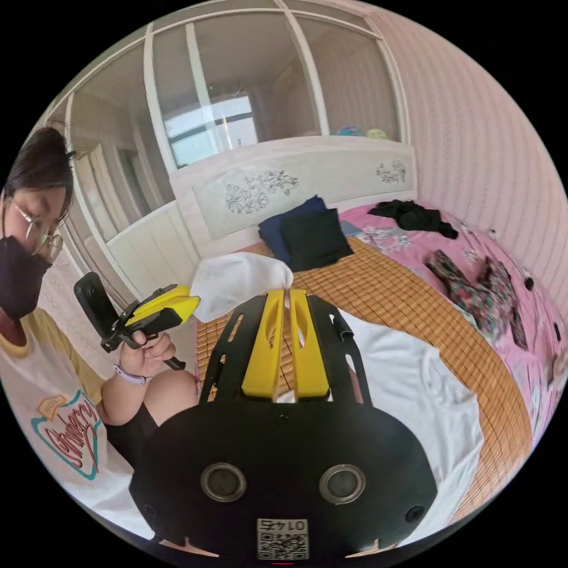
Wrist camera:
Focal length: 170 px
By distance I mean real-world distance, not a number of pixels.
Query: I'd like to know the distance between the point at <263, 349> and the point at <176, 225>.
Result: ~44.3 inches
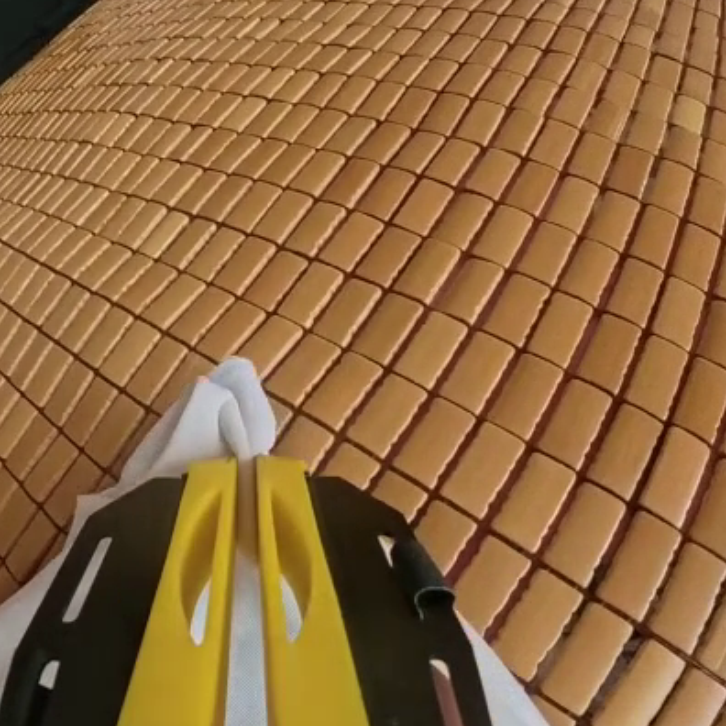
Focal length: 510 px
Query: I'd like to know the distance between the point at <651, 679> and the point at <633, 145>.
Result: ~11.0 inches
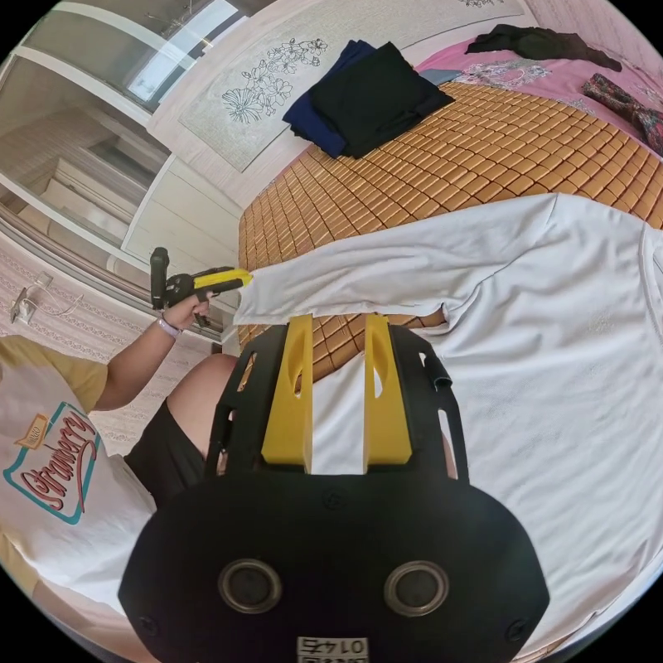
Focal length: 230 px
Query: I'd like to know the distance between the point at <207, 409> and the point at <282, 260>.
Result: ~13.2 inches
